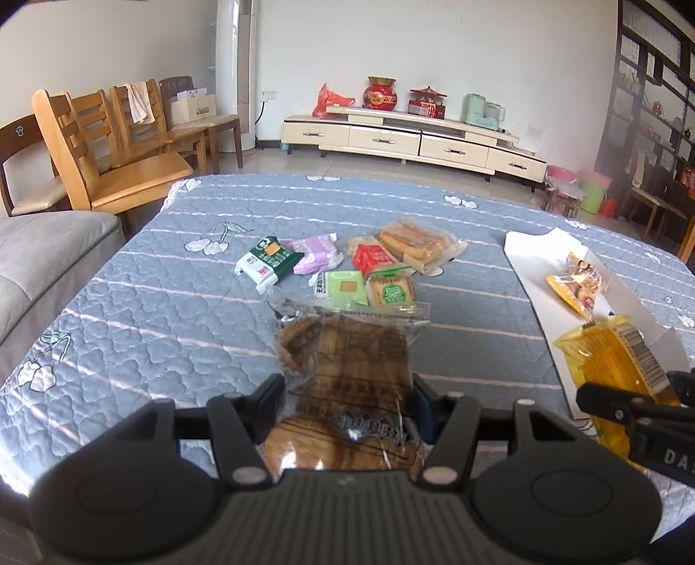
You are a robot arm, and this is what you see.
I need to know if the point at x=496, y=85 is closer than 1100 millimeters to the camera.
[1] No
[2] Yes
1
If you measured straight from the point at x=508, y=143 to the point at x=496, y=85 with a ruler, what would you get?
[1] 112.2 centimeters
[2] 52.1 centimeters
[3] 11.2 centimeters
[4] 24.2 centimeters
2
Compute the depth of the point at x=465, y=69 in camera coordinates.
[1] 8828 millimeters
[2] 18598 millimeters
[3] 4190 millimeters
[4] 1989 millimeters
4
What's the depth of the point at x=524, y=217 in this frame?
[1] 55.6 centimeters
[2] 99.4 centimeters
1
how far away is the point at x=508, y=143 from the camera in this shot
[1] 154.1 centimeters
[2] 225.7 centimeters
2
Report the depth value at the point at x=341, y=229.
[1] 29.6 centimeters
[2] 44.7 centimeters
2
